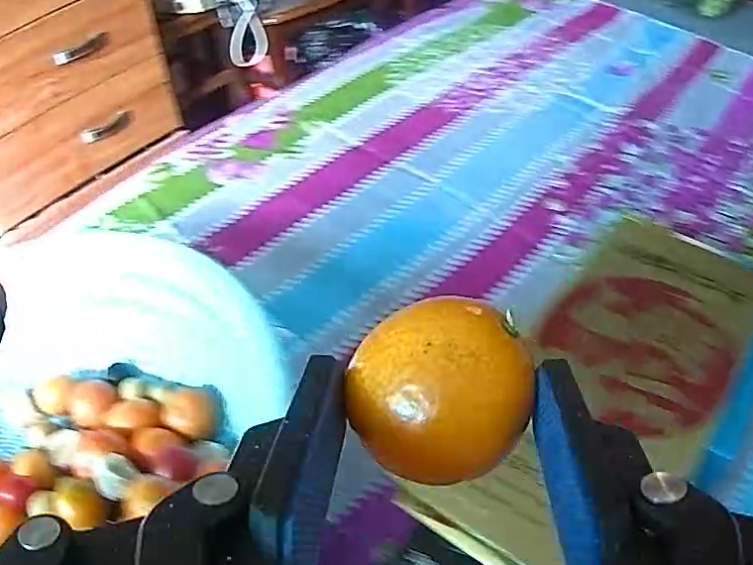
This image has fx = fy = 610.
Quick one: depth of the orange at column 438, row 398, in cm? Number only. 10.4
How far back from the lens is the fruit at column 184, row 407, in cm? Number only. 38.3
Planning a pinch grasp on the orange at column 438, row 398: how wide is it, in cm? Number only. 3.6
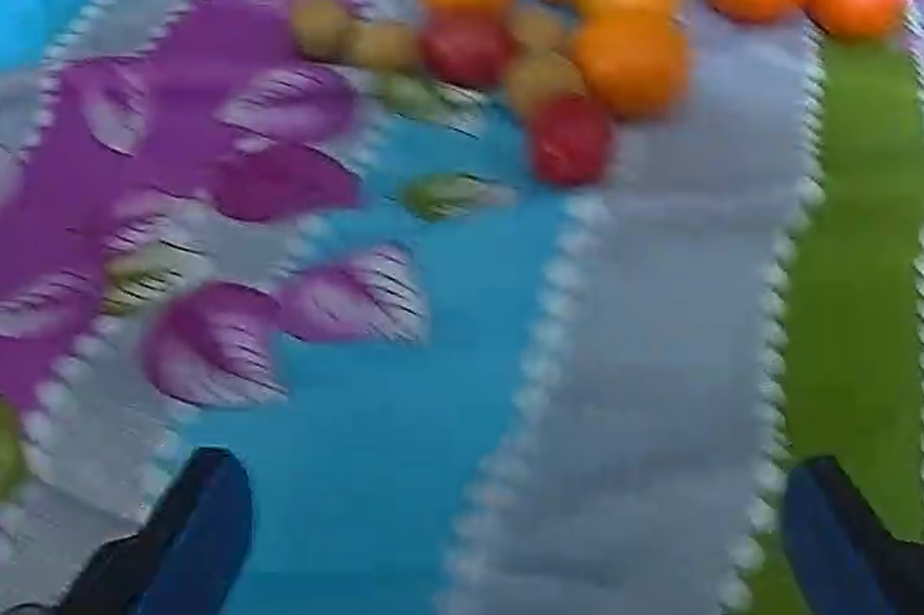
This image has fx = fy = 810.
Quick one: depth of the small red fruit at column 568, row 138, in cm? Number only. 22.4
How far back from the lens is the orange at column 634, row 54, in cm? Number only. 24.5
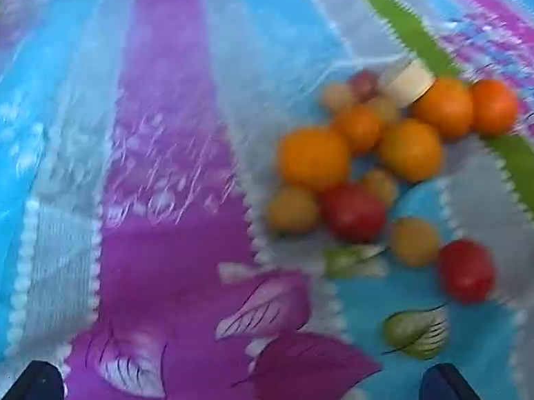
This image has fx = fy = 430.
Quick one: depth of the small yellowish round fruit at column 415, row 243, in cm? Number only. 18.3
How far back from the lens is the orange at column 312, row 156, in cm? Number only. 20.0
